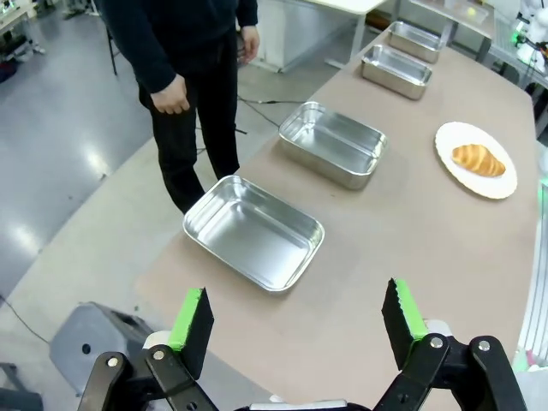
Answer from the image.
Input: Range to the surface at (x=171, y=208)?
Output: 160.2 cm.
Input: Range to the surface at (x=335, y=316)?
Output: 42.5 cm.
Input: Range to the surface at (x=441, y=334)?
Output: 10.0 cm.
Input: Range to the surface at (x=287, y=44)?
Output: 204.8 cm.
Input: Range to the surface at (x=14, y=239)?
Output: 145.7 cm.
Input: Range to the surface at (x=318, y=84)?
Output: 216.1 cm.
